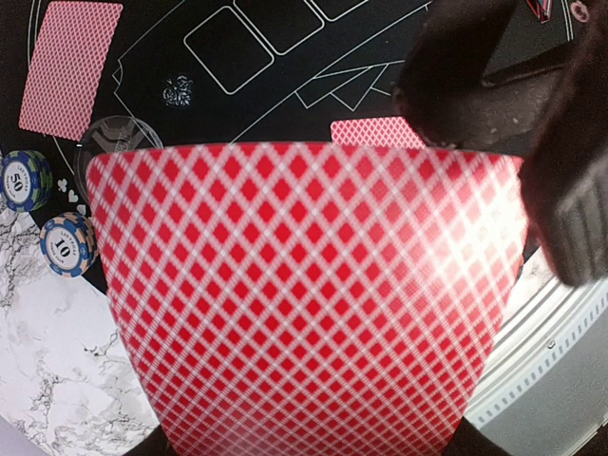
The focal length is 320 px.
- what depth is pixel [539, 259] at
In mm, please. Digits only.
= 218
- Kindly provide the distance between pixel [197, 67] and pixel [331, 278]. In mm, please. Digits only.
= 162
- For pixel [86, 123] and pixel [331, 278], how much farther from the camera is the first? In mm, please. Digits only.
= 111
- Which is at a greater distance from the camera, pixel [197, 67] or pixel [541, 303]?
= pixel [541, 303]
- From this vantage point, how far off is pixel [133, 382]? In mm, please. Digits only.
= 217
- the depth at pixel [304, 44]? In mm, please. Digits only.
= 156
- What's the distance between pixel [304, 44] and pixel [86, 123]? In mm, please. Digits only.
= 138
